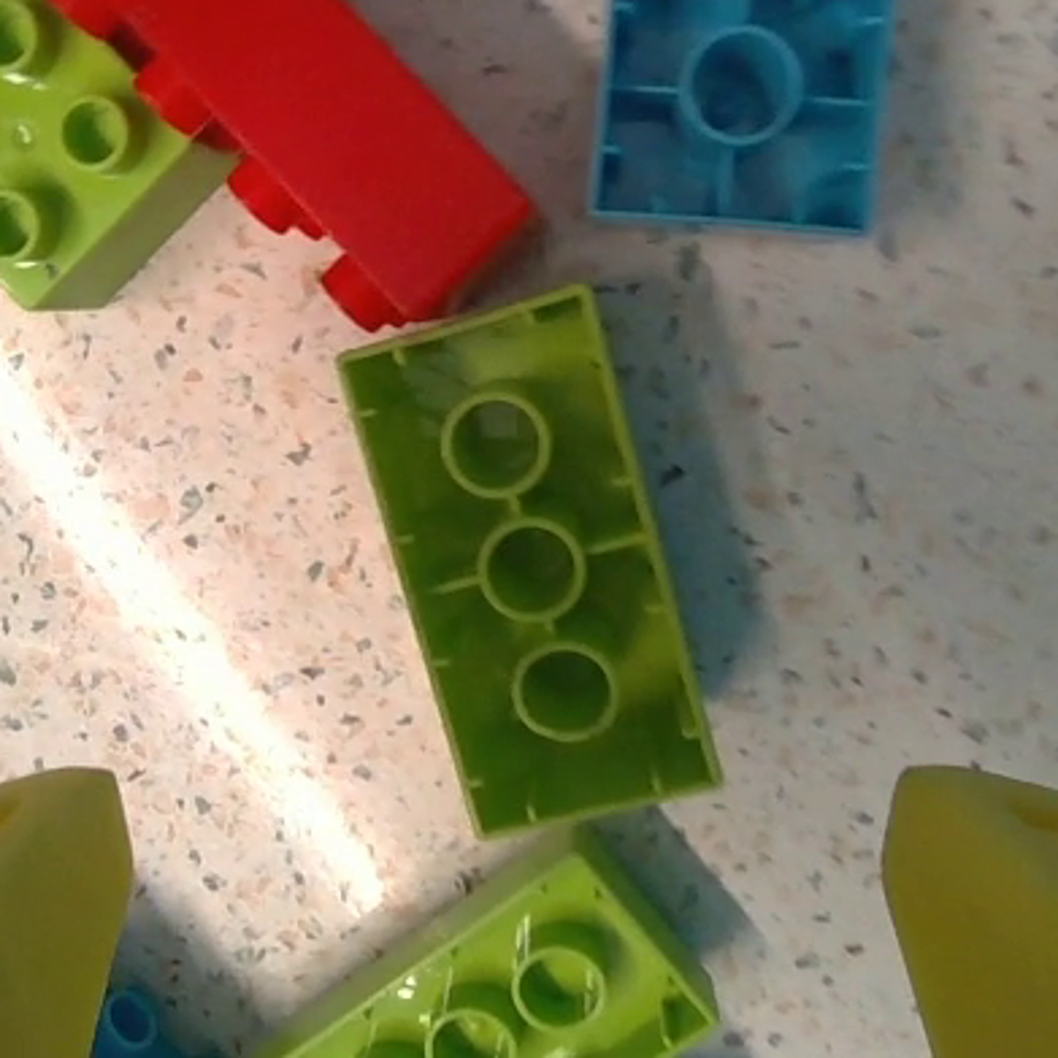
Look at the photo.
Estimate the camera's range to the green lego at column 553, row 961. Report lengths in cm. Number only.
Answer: 15.0
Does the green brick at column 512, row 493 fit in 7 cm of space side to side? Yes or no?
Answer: yes
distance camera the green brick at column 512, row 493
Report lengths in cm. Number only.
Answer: 12.8
